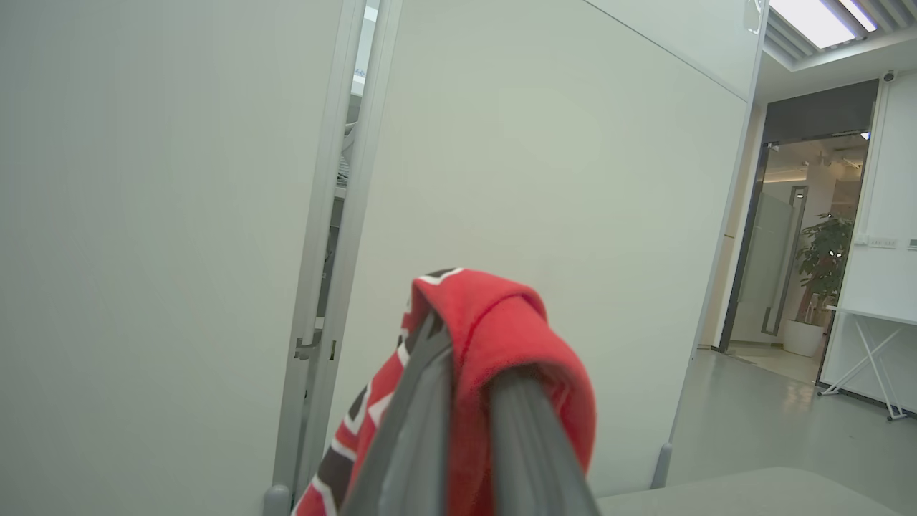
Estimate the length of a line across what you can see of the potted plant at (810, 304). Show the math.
True size ≈ 153.7 cm
Edge pixels: (799, 354), (831, 213)
Size in pixels = √((831 − 799)² + (354 − 213)²) = 145 px
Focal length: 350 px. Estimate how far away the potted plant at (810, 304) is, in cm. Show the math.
Depth = focal length × true size / size in pixels = 350 × 153.7 / 145 = 371.0 cm
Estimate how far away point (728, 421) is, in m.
1.96
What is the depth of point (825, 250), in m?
3.57
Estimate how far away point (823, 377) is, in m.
2.68
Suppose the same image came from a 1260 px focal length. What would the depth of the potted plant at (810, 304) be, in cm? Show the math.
Depth = focal length × true size / size in pixels = 1260 × 153.7 / 145 = 1335.6 cm
